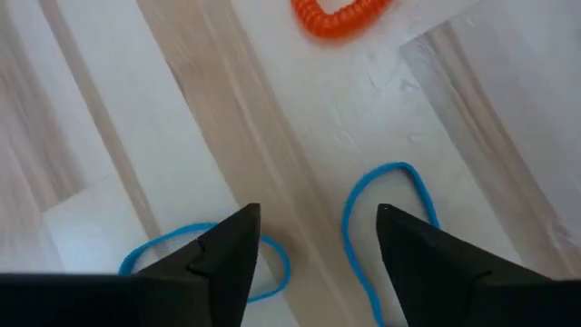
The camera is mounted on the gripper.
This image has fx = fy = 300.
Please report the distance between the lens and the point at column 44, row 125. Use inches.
about 5.5 inches
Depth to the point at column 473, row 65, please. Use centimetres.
about 11.4 centimetres
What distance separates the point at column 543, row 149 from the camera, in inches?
about 4.3 inches
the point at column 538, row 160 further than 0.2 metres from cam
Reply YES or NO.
NO
